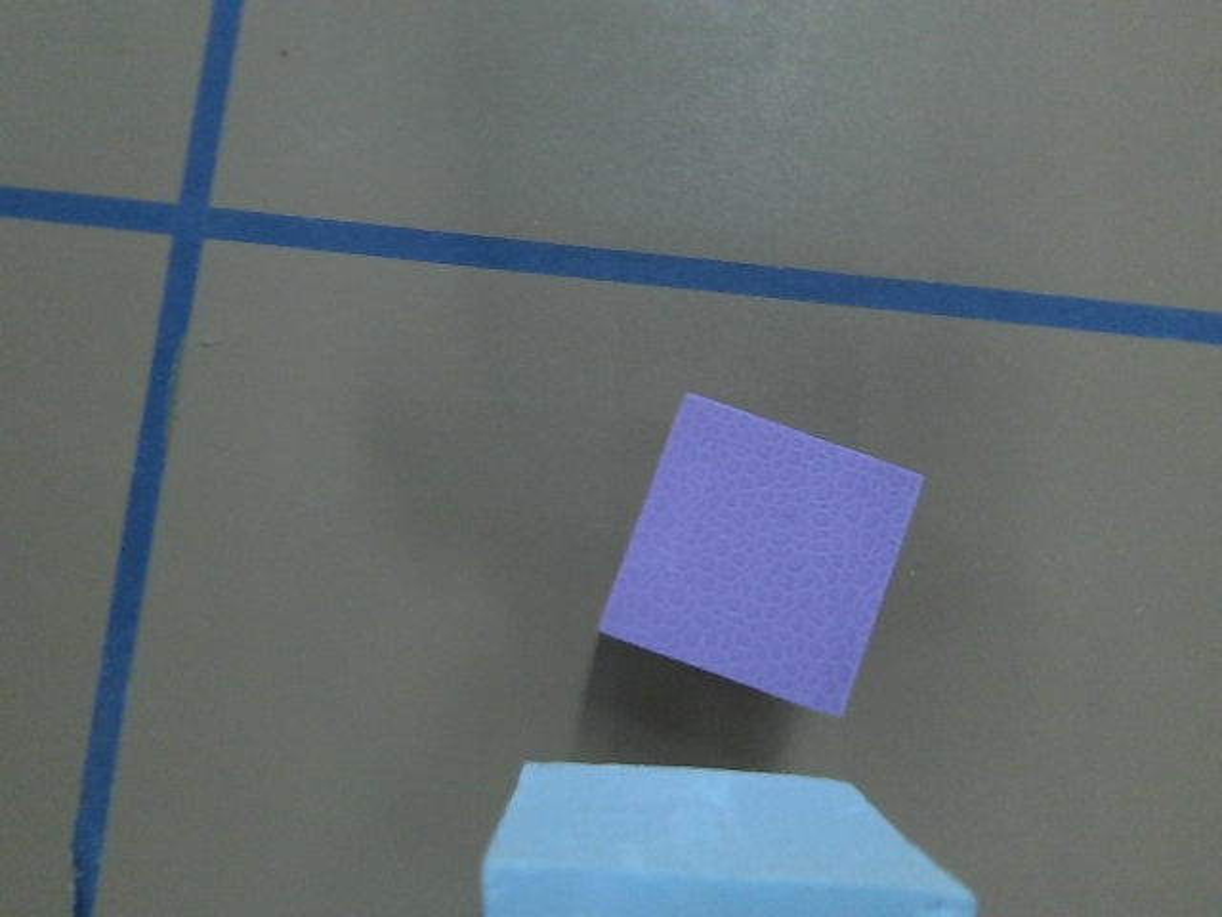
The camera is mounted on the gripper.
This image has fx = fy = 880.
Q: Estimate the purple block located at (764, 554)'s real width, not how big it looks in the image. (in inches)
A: about 2.4 inches
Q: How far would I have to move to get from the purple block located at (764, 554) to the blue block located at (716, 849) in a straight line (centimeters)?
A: about 10.4 centimeters
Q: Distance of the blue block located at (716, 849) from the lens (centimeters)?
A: about 11.5 centimeters
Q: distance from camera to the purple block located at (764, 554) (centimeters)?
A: about 21.2 centimeters
